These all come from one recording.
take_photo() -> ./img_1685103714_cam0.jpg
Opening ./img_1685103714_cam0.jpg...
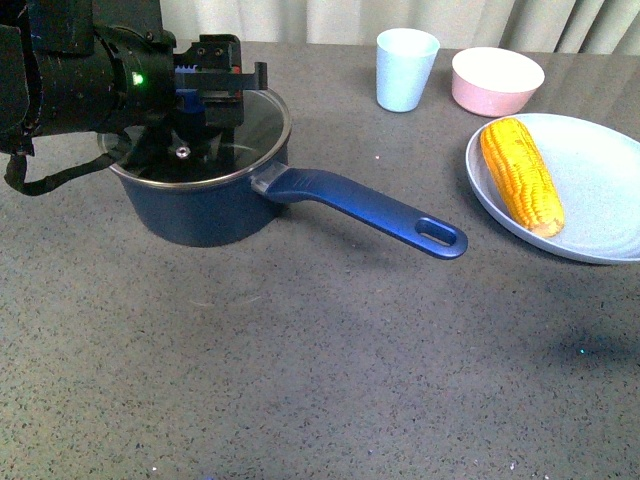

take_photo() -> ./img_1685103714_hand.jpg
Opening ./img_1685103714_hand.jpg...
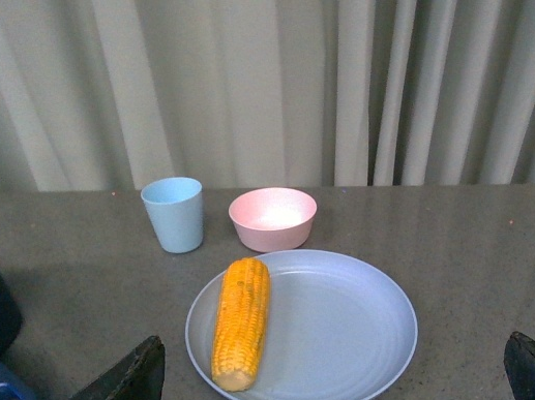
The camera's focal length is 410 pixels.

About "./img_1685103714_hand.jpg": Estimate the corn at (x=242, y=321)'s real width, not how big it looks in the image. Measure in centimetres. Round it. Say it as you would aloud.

five centimetres

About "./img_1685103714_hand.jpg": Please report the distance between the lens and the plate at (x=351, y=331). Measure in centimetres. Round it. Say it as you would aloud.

forty-two centimetres

